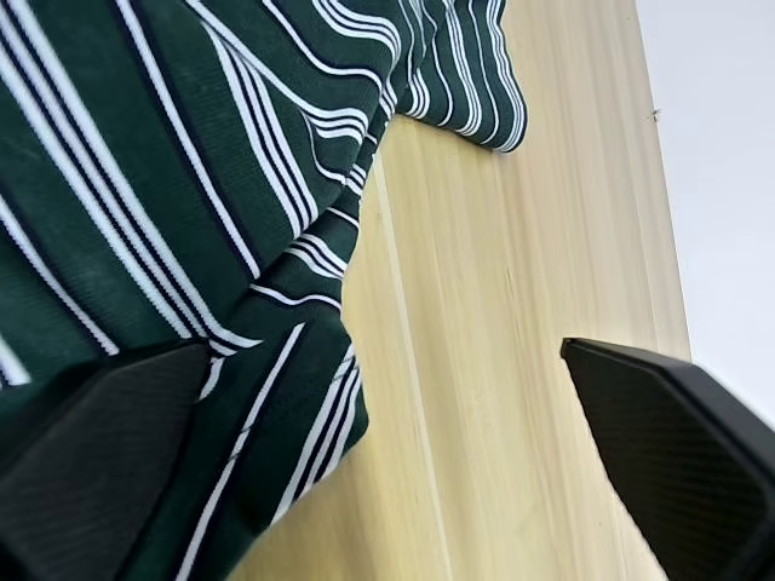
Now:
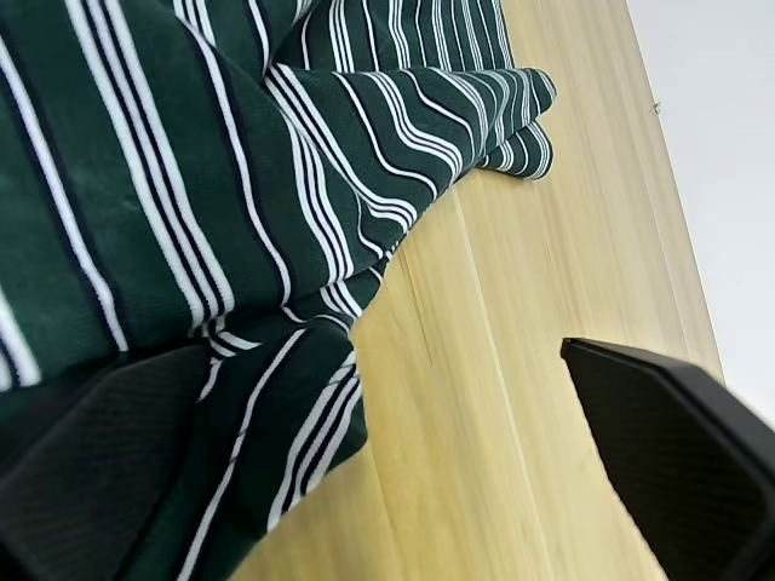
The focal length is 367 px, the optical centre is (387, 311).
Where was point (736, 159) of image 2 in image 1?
[713, 178]
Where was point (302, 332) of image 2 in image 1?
on the gripper
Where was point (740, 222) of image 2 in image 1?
[711, 244]
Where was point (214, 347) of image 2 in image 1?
on the gripper
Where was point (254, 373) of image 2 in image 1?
on the gripper
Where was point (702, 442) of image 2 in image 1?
on the gripper
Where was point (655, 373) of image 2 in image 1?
on the gripper
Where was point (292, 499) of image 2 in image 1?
on the gripper
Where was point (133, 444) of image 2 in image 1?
on the gripper
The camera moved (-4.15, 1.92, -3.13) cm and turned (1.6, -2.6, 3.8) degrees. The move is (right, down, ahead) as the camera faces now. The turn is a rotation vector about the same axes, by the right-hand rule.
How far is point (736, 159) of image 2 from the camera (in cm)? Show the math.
In image 1: (713, 178)
Lens distortion: small
Without the rotation = (713, 178) rotated by (-1.6, 2.6, -3.8) degrees = (731, 162)
Shift in x = 731 - 736 = -5 px, too small to triangulate
Depth by eye ≈ 55.1 cm
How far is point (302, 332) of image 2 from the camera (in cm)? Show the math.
In image 1: it moves with the camera, so can't triangulate
Depth by eye ≈ 9.2 cm
